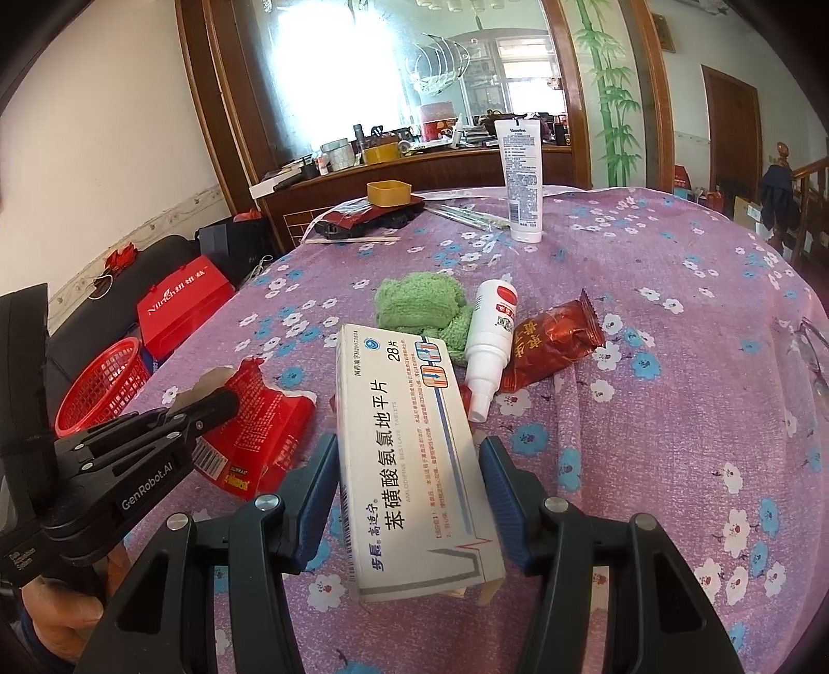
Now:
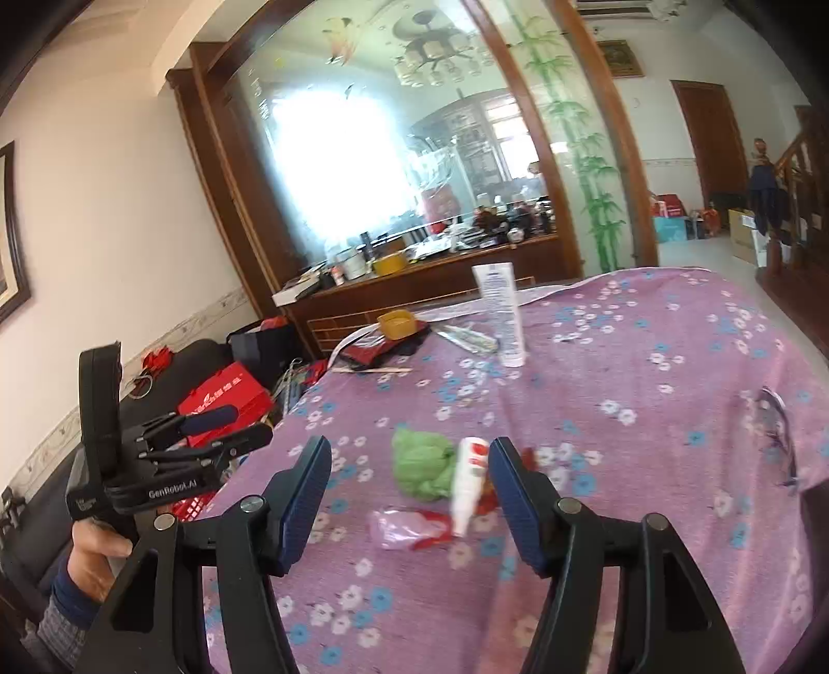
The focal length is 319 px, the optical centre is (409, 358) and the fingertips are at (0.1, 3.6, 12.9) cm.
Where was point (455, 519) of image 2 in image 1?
[474, 389]
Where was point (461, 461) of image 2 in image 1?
[482, 307]
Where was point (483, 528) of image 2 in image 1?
[511, 411]
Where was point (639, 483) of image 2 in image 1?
[704, 378]
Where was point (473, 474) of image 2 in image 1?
[500, 325]
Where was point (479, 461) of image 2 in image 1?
[508, 310]
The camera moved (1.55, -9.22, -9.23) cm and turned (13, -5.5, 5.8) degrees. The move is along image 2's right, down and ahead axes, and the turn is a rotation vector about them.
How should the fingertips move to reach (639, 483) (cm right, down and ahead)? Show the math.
Same point in image 1: (704, 378)
Lens distortion: too large to triangulate
Depth ≈ 22.0 cm
Right of the camera ≈ 21.2 cm
Down from the camera ≈ 11.6 cm
From the fingertips = (right, down, depth) − fingertips = (21.2, 11.6, 22.0) − (0.1, 3.6, 12.9) = (21.1, 8.0, 9.1) cm
Would closing now pinch that exact spot? no
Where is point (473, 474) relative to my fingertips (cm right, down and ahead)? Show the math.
Same point in image 1: (500, 325)
Lens distortion: too large to triangulate
Depth ≈ 28.0 cm
Right of the camera ≈ 6.1 cm
Down from the camera ≈ 10.8 cm
From the fingertips = (right, down, depth) − fingertips = (6.1, 10.8, 28.0) − (0.1, 3.6, 12.9) = (6.0, 7.2, 15.1) cm
Would closing now pinch that exact spot? no
